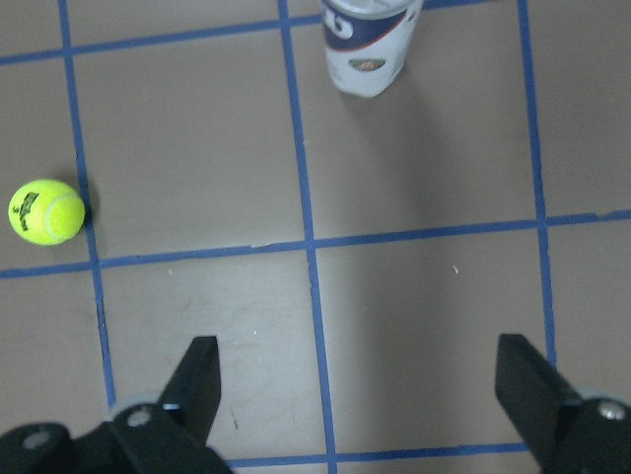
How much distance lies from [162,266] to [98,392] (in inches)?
6.31

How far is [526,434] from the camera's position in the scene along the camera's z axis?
12.2 centimetres

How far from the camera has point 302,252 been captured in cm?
48.8

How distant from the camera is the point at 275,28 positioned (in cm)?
48.0

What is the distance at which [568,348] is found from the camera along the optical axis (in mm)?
477

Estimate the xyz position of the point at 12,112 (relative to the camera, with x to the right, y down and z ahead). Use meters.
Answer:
(-0.339, -0.134, 0.500)

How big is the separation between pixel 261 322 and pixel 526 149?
0.33 meters

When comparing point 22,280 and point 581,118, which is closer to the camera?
point 581,118

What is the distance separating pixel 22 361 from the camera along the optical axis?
0.51m

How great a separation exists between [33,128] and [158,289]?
22.2cm

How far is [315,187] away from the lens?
19.07 inches

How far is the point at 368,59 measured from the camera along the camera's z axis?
0.37 meters

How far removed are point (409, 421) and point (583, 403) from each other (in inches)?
16.45

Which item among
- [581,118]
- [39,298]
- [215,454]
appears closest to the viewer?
[215,454]

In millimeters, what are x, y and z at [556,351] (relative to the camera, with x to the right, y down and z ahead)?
(242, 120, 478)

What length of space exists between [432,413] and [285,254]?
0.752 feet

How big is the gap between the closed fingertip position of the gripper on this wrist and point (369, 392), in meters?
0.36

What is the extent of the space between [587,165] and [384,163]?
20.5 cm

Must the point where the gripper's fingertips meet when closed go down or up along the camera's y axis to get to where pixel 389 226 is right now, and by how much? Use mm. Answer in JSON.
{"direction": "up", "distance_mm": 48}

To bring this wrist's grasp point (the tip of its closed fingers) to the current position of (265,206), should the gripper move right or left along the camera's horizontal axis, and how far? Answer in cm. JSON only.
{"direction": "left", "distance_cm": 7.3}

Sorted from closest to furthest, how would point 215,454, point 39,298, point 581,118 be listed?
point 215,454 < point 581,118 < point 39,298

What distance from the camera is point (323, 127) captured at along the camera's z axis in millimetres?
481

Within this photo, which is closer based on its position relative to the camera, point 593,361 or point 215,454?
point 215,454

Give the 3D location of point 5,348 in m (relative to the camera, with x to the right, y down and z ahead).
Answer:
(-0.356, 0.126, 0.514)

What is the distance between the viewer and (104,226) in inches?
19.67

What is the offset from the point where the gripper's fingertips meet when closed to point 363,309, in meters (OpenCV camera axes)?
(0.030, 0.040, 0.328)

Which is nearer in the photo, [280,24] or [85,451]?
[85,451]
